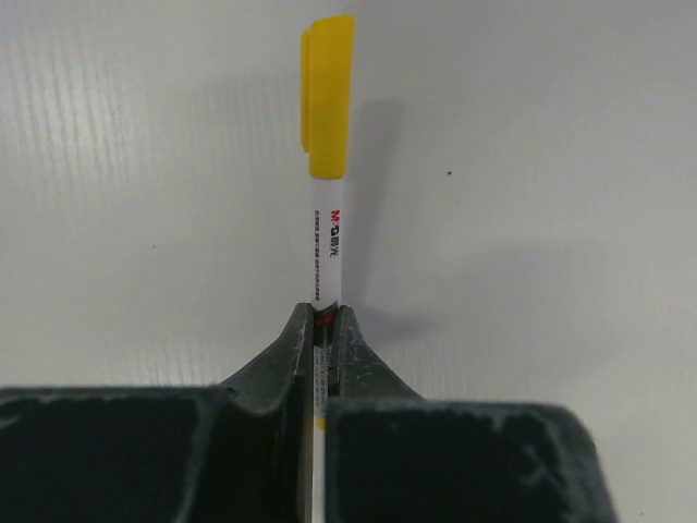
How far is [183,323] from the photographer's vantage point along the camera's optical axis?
159 mm

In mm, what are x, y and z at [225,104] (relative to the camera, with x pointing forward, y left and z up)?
(152, 43, 57)

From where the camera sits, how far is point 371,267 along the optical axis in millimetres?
166

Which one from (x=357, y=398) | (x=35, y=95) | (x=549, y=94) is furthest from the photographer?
(x=549, y=94)

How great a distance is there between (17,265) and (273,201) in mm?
93

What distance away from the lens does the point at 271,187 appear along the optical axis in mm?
157

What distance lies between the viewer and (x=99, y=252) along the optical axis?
0.152 meters

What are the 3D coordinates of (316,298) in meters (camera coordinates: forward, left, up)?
(0.140, 0.010, -0.011)

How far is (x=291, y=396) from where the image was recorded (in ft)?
0.242

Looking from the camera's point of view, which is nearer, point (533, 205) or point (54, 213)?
point (54, 213)

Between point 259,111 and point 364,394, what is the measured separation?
0.116 metres

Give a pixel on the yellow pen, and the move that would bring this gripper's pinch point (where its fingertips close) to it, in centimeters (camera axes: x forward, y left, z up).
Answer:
(327,245), offset (-1.6, 0.7, 2.5)

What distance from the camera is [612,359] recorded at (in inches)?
7.34

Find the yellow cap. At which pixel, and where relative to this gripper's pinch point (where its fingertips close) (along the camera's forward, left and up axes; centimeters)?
(328, 98), offset (-3.6, 0.6, 6.3)

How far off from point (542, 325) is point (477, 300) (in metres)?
0.032

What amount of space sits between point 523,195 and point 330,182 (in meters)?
0.089

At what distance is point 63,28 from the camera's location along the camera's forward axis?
0.141 metres

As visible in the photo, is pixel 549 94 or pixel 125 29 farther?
pixel 549 94

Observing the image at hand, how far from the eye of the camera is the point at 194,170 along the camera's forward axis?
15.3cm
